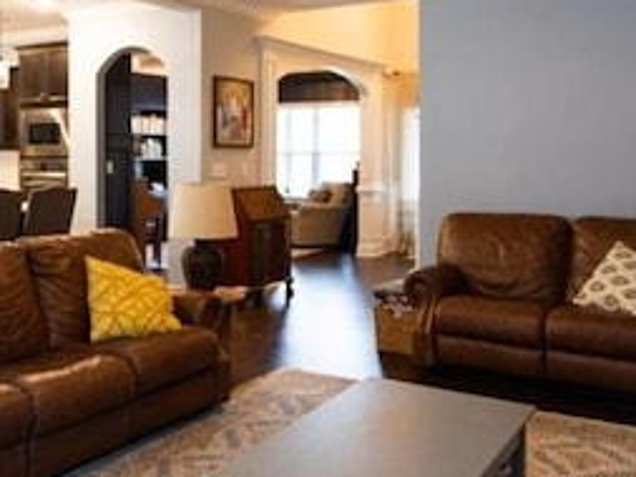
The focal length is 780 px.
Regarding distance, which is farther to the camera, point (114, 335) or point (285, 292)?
point (285, 292)

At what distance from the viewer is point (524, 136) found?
550 cm

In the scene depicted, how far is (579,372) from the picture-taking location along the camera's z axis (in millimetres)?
4449

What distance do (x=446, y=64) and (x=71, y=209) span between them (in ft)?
9.94

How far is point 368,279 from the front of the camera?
8.40 metres

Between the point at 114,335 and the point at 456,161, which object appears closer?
the point at 114,335

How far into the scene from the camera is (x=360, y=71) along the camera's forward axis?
971 centimetres

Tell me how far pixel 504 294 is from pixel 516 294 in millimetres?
77

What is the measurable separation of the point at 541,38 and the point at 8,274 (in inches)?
150

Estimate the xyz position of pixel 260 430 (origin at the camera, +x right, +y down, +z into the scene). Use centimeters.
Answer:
(-29, 91, 382)

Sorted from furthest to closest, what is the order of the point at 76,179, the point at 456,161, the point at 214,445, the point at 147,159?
the point at 147,159 → the point at 76,179 → the point at 456,161 → the point at 214,445

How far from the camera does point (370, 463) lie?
2516 mm

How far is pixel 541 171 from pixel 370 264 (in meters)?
4.18

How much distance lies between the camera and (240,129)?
24.0 feet

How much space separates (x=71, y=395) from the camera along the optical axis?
3.08 m

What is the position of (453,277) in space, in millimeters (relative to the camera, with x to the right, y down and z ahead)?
(846, 235, 5156)

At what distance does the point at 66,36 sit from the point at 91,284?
540 centimetres

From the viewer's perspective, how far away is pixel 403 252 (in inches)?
410

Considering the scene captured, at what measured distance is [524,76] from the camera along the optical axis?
5467 millimetres

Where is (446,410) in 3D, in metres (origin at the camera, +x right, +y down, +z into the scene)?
(0.46, 0.63, 3.02)

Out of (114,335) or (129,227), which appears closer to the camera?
(114,335)

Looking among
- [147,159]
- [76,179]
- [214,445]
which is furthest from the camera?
[147,159]

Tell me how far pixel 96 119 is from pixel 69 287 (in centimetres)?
391
